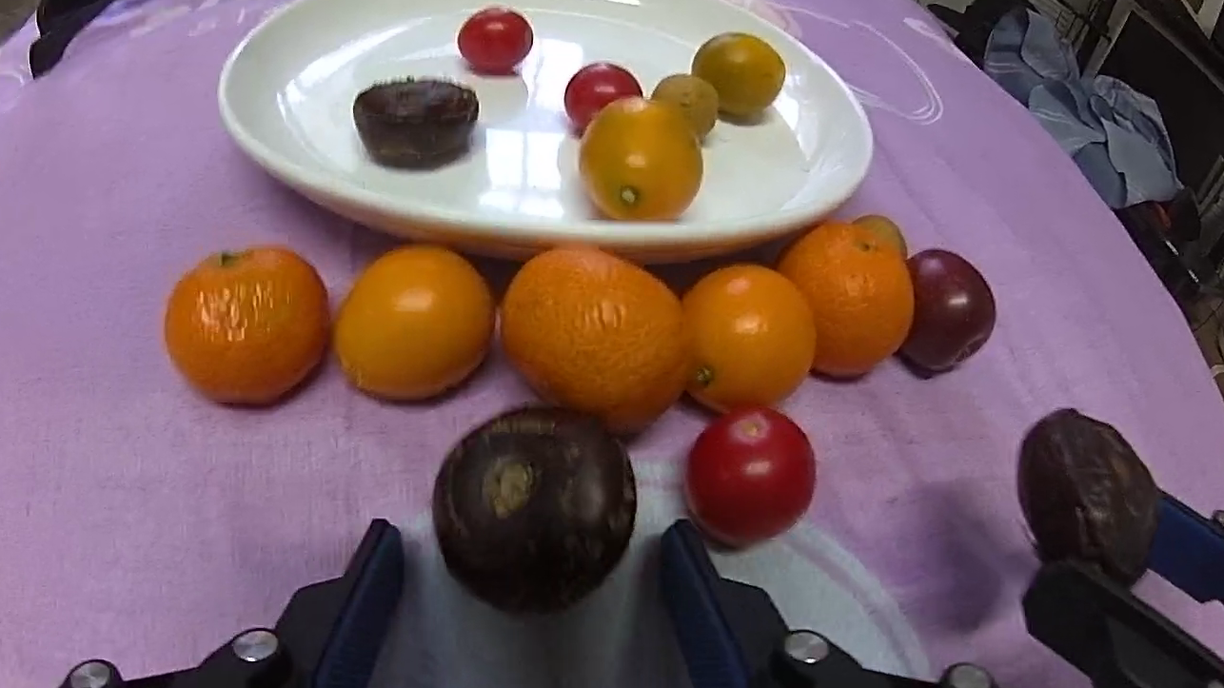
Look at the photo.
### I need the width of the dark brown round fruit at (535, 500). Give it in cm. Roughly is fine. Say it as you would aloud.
Four centimetres

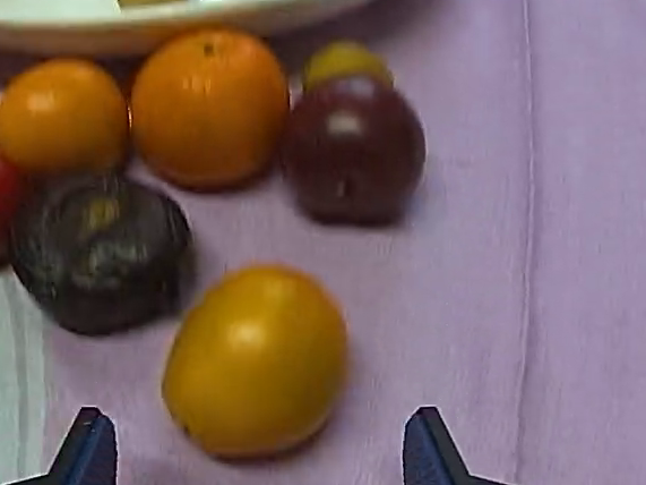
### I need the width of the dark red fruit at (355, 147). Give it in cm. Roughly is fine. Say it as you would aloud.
Four centimetres

